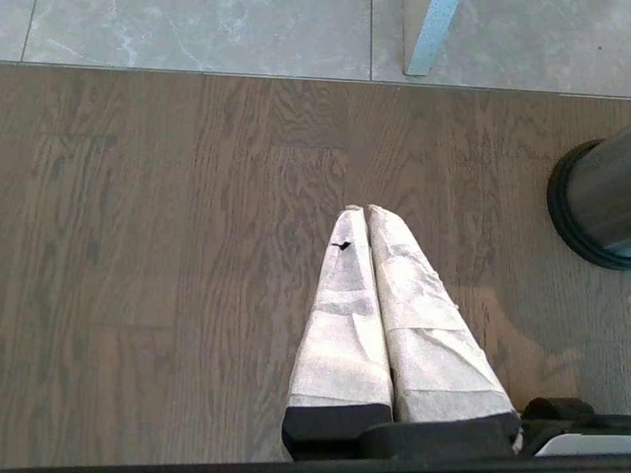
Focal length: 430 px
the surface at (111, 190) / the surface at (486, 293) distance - 25.1 inches
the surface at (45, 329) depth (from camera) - 25.9 inches
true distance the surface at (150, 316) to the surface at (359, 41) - 24.0 inches
